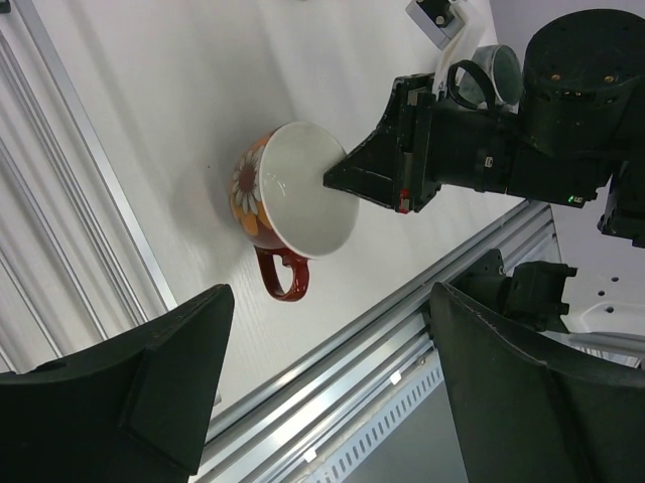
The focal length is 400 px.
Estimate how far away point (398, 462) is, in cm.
50.1
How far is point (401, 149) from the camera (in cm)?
29.0
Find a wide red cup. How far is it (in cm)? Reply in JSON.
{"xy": [296, 220], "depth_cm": 35.1}
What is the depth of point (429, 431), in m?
0.54
